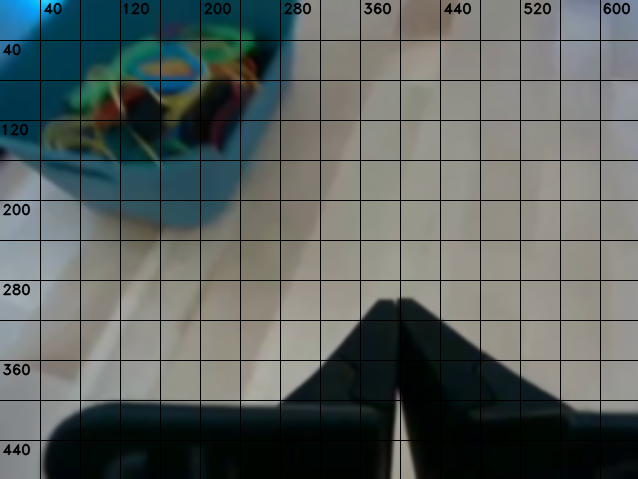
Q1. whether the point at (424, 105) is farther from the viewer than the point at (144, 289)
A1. yes

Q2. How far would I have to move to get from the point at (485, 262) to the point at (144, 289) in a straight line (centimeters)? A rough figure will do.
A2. Straight line: 22 centimeters.

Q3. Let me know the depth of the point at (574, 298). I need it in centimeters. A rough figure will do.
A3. Its depth is about 25 centimeters.

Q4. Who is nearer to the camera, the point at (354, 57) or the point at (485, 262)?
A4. The point at (485, 262).

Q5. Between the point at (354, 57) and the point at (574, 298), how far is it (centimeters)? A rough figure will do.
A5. 26 centimeters or so.

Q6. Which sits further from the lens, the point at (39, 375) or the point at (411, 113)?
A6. The point at (411, 113) is deeper.

